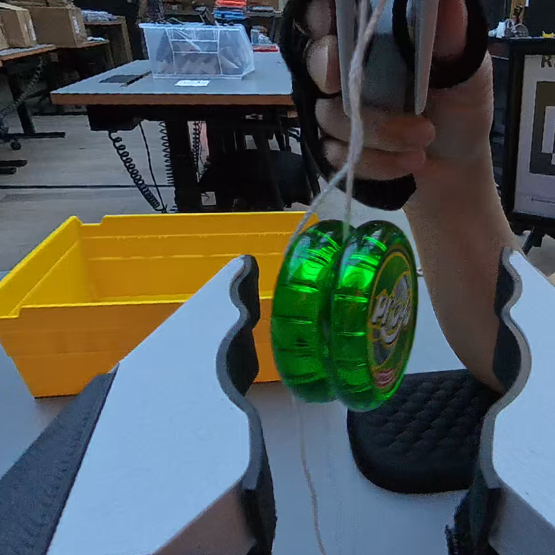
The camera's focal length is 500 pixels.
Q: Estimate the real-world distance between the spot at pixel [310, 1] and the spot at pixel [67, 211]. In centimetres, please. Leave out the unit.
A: 338.6
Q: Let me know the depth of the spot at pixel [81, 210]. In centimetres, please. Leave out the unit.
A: 333.6
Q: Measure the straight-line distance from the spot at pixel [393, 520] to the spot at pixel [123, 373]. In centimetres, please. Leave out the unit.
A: 31.2
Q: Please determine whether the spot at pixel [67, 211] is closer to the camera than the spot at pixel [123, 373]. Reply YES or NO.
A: NO
